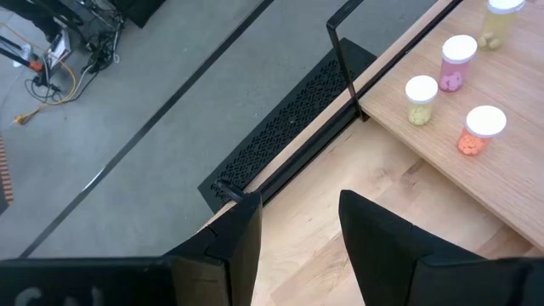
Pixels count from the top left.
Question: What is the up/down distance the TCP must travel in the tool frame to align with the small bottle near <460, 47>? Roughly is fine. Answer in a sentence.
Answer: To line the gripper up with the small bottle near <460, 47> in its own frame, it must move 6 cm up.

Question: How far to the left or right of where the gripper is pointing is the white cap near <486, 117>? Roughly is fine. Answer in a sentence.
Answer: The lateral offset of the white cap near <486, 117> from the gripper fingertips is 16 cm right.

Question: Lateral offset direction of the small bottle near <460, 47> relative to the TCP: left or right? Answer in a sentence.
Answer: Relative to the gripper, the small bottle near <460, 47> is on the right.

